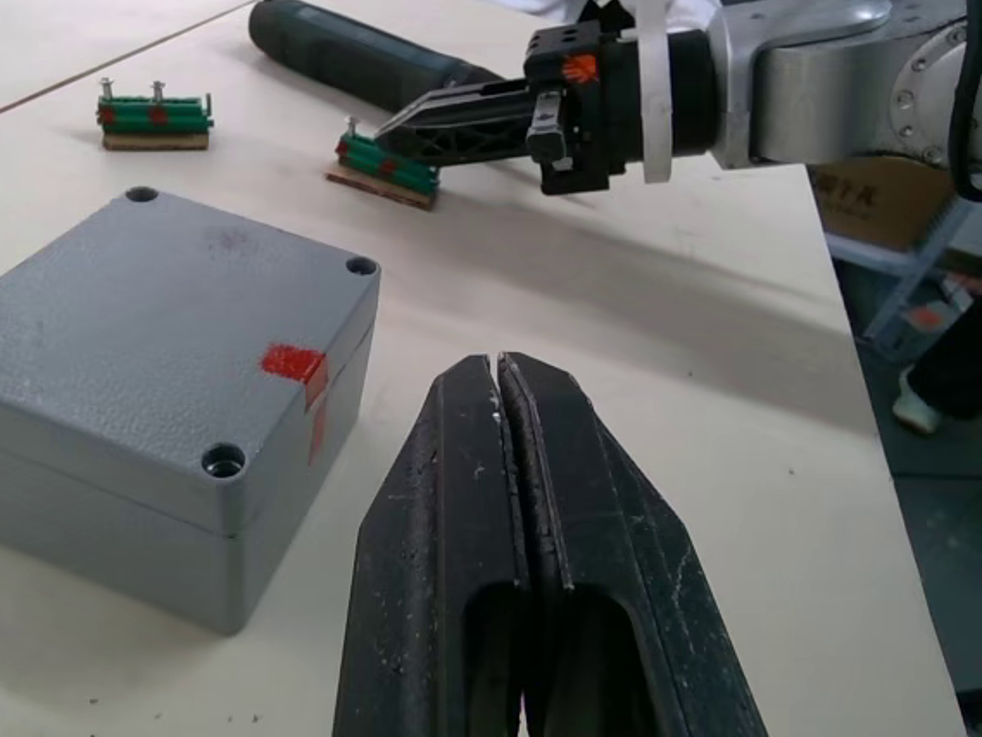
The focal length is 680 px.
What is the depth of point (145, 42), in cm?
38.8
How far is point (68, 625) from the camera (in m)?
0.147
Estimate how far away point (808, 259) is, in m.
0.341
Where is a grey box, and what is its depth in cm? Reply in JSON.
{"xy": [137, 408], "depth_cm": 12.6}
